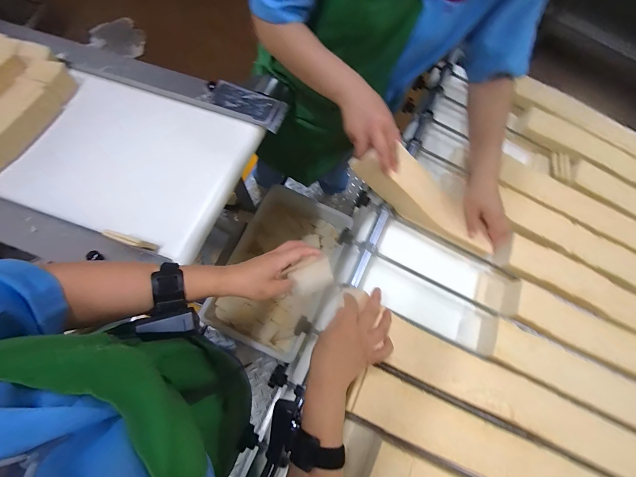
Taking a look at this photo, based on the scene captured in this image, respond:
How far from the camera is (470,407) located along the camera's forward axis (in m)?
0.470

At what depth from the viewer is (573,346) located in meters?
0.514

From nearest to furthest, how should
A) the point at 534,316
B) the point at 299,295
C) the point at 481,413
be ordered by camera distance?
the point at 481,413 → the point at 534,316 → the point at 299,295

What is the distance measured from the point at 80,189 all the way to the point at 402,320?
95.8 centimetres

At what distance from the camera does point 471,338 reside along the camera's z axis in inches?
22.37

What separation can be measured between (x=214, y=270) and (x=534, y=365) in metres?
0.554

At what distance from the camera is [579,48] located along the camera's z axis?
1.680 meters

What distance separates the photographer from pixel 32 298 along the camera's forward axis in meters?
0.268

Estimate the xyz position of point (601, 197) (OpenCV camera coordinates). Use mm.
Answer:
(615, -88, 608)

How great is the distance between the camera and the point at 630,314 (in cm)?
53.9

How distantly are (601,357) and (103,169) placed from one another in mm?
1252

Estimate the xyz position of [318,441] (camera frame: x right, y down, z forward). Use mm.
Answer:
(1, 245, 337)

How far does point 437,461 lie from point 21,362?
1.708 feet

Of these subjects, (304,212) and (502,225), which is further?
(304,212)

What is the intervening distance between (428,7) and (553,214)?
0.472 m

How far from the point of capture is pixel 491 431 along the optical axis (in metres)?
0.457

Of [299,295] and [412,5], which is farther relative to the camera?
[299,295]

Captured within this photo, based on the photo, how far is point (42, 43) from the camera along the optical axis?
2.072 ft

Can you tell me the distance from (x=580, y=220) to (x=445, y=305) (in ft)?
1.121

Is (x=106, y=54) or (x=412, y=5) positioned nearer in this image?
(x=412, y=5)

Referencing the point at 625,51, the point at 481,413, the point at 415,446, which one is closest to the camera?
the point at 415,446

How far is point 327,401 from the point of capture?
363mm

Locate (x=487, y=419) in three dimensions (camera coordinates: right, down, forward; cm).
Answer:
(28.2, 30.2, 46.7)
